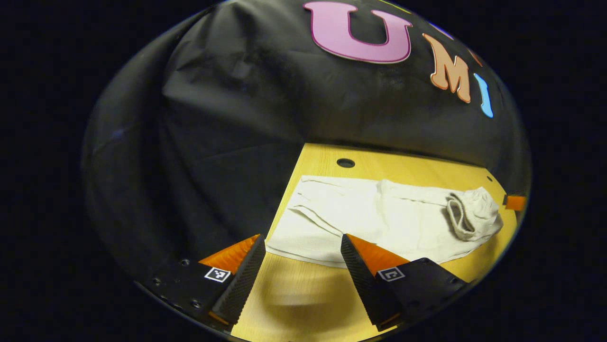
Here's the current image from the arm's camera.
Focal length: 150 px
| depth margin the point at 268,109 over the point at 386,209 | 162 mm |
| the point at 210,130 depth | 369 mm |
| 3D distance between the point at 210,130 and the point at 386,209 | 496 mm |
| range to the point at 417,205 | 244 mm |
| the point at 413,132 observed depth | 408 mm |
| camera-to-point at 372,166 distance | 405 mm |
| the point at 339,64 observed depth | 304 mm |
